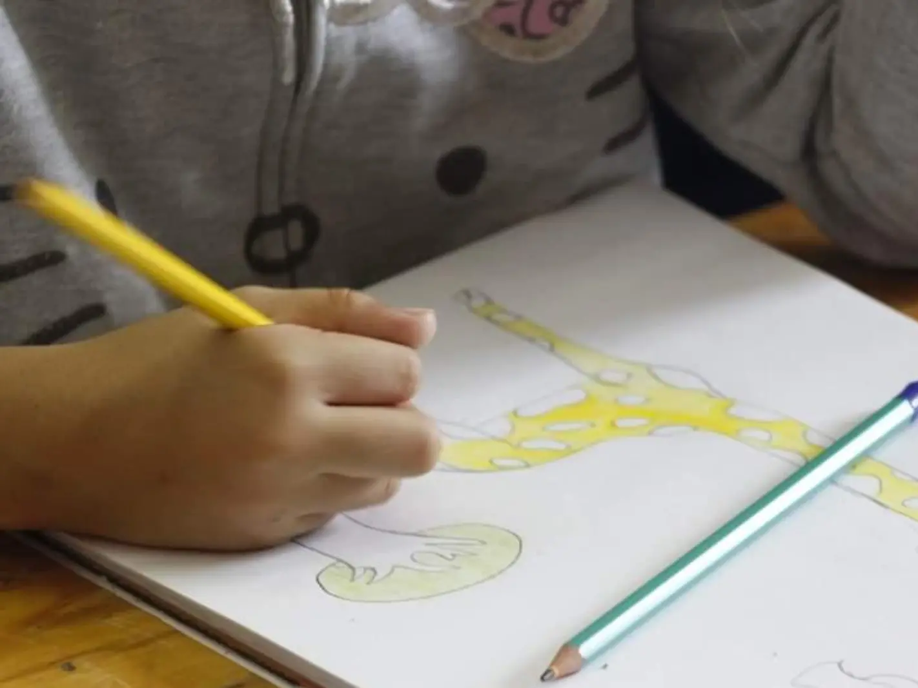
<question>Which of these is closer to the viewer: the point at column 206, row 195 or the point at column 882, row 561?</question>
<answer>It's the point at column 882, row 561.</answer>
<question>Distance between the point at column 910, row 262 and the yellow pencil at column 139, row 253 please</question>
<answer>Roughly 36.2 centimetres in a straight line.</answer>
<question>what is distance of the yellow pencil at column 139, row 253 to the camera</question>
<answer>Approximately 65.7 centimetres.</answer>
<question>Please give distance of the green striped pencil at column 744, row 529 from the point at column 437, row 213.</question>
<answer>They're about 29.2 centimetres apart.</answer>
